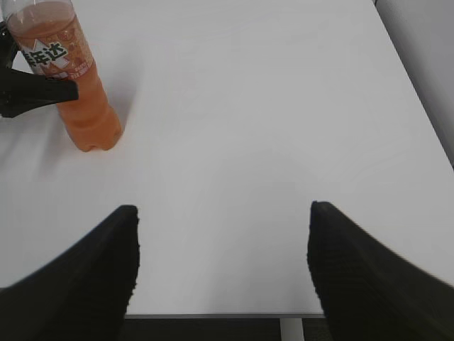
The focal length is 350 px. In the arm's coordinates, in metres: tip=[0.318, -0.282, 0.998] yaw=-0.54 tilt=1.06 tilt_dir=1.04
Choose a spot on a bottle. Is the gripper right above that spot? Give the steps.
Bottle: pixel (45, 26)
Spot straight below the gripper: below the picture
Error right in the picture ≈ -0.163 m
Error up in the picture ≈ 0.239 m
Picture right, in the arm's axes = (cos(yaw), sin(yaw)) = (cos(-0.54), sin(-0.54)) = (0.858, -0.514)
Picture up, in the arm's axes = (-sin(yaw), cos(yaw)) = (0.514, 0.858)
Move = error right × picture right + error up × picture up = -0.163 × (0.858, -0.514) + 0.239 × (0.514, 0.858) = (-0.017, 0.289) m
Goal = tip + move = (0.318, -0.282) + (-0.017, 0.289) = (0.301, 0.007) m
Distance to move = √((-0.017)² + 0.289²) = 0.289 m
Lined up (within 0.02 m)? 0.289 ≥ 0.02, so no
